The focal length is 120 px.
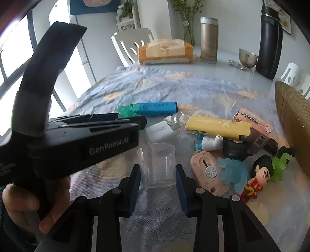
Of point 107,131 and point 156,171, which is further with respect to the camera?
point 156,171

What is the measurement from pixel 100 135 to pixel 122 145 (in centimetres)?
2.0

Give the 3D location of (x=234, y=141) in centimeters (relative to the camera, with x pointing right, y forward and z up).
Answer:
(8.2, 10.5, -0.4)

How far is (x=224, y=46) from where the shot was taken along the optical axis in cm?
59.6

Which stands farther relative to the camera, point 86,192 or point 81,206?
point 86,192

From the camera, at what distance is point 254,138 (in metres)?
0.113

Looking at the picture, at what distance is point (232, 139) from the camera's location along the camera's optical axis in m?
0.107

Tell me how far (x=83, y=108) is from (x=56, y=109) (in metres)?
1.493

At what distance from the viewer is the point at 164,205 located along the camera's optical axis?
0.353 ft

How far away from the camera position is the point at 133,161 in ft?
0.469

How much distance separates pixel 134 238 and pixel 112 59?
46.69 inches

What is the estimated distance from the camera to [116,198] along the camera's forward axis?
7.2 cm

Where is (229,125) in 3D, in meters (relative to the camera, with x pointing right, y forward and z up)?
(0.077, 0.107, 0.013)

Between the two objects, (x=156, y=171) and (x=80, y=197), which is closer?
(x=80, y=197)

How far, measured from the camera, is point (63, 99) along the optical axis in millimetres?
1148

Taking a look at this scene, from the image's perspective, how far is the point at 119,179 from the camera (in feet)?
0.427

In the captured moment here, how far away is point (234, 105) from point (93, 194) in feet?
0.905
